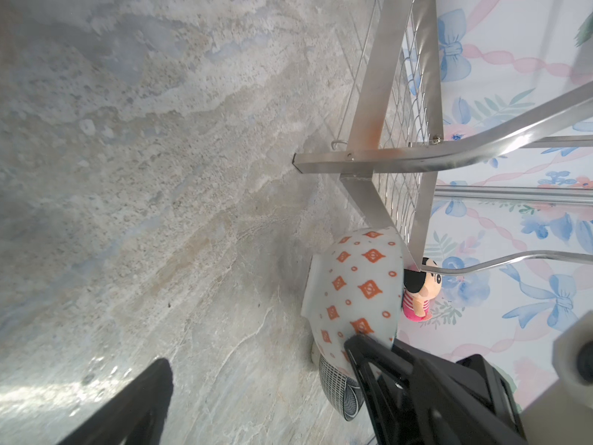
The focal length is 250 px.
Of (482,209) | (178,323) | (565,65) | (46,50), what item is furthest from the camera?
(482,209)

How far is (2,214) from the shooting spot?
3.65 inches

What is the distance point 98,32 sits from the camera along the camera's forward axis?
11.1cm

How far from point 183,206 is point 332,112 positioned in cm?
20.3

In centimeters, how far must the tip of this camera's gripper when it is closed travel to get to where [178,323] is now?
9.7

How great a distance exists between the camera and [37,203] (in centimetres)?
10.0

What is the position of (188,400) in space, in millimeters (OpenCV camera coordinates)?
(-74, 114, 167)

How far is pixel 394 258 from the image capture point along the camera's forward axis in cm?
16.2

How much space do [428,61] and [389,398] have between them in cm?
45.0

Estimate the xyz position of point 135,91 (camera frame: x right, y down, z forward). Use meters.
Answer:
(-0.080, -0.061, 0.124)

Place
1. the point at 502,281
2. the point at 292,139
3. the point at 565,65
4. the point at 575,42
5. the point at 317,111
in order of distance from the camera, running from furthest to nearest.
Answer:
the point at 502,281
the point at 565,65
the point at 575,42
the point at 317,111
the point at 292,139

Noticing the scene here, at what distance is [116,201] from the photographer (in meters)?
0.122

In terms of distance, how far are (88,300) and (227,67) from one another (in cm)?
14.9

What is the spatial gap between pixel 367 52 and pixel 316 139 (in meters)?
0.173

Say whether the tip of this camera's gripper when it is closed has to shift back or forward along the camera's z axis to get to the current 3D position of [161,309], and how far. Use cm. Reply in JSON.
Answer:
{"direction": "forward", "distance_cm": 5.3}

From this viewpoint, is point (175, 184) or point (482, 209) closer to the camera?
point (175, 184)

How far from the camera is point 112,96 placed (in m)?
0.117

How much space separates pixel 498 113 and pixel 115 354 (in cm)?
78.4

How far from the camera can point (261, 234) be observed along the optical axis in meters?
0.210

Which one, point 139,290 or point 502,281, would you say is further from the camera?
point 502,281

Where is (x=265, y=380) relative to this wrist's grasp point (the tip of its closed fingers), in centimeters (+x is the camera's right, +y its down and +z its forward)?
(-2.9, 8.9, 14.3)

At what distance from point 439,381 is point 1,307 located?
0.529 ft

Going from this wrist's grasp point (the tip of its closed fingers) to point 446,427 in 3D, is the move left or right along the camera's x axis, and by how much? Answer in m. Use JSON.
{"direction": "right", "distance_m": 0.048}

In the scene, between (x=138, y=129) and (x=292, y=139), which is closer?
(x=138, y=129)

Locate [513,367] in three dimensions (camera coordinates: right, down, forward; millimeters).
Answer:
(583, 363, 664)

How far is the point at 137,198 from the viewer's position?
0.425 feet

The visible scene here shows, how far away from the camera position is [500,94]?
543 millimetres
